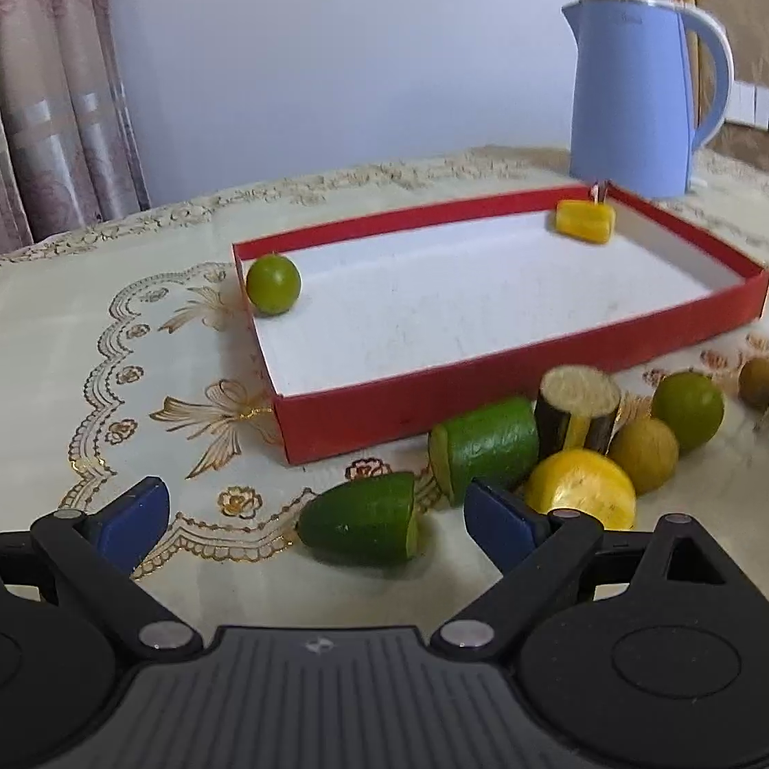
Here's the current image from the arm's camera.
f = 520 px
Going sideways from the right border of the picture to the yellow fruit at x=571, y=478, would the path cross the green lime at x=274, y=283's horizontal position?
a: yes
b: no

b

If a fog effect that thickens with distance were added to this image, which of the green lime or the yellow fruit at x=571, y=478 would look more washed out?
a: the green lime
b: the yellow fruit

a

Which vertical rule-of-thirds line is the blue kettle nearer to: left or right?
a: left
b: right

b

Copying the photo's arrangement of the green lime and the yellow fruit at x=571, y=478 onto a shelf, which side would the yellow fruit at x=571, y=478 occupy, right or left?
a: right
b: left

a

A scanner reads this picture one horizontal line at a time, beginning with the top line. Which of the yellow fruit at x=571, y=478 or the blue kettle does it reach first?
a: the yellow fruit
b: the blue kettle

b

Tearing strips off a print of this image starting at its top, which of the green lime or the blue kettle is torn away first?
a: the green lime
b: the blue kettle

b

